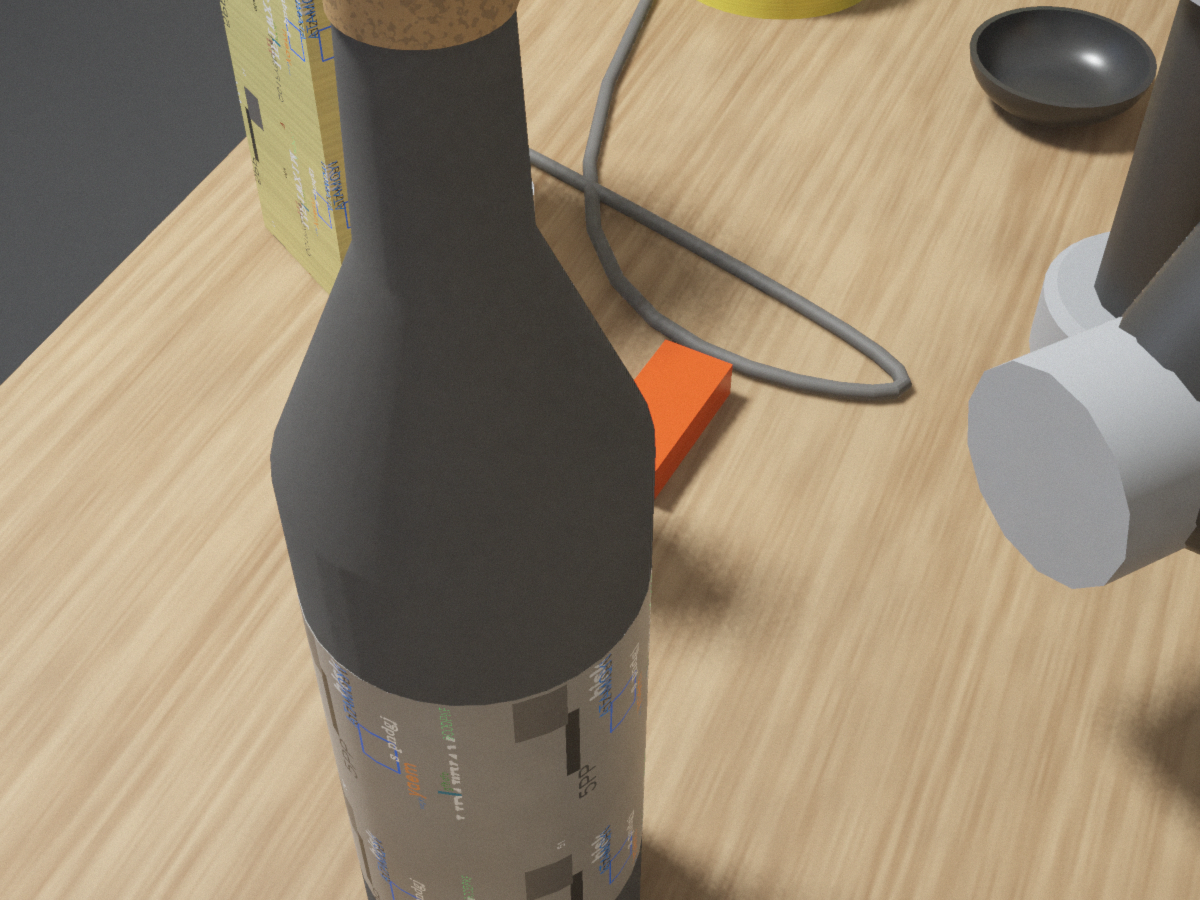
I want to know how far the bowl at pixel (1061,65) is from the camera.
Approx. 28.5 inches
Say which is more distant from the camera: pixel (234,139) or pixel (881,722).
Pixel (234,139)
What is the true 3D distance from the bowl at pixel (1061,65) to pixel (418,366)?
Approx. 21.5 inches
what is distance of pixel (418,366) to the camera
Approx. 10.4 inches
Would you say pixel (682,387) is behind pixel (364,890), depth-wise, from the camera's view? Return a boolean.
True
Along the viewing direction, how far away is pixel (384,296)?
Approx. 10.3 inches
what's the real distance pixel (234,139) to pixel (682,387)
Approx. 57.6 inches
